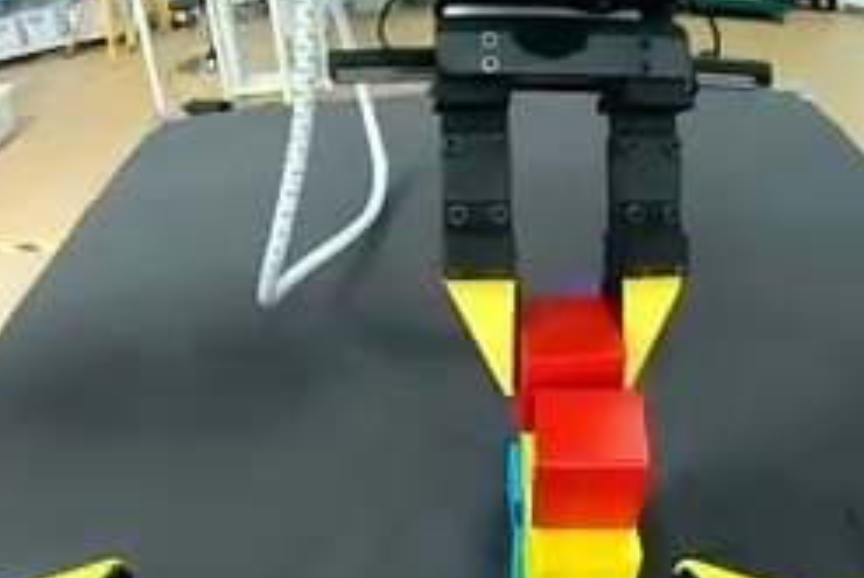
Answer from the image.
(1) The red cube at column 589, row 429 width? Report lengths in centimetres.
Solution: Around 3.0 cm.
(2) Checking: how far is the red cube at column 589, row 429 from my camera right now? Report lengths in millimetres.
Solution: Around 196 mm.
